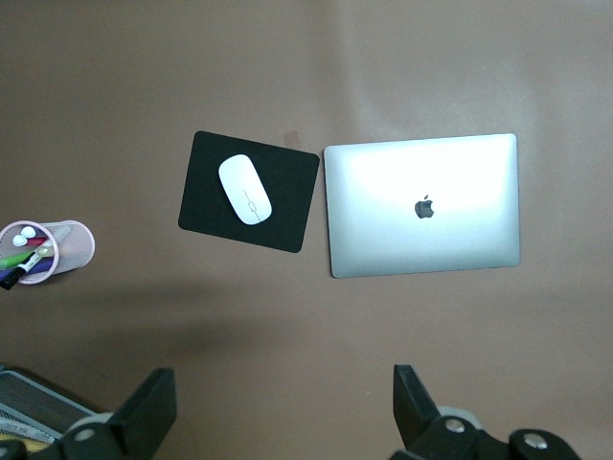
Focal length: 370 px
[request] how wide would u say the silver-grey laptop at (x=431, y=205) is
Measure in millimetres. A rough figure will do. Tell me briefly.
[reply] Around 210 millimetres, I'd say.
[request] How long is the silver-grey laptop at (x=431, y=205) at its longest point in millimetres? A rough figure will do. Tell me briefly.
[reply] close to 302 millimetres
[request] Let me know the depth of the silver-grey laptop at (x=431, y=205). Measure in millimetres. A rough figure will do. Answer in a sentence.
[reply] It's 589 millimetres away.
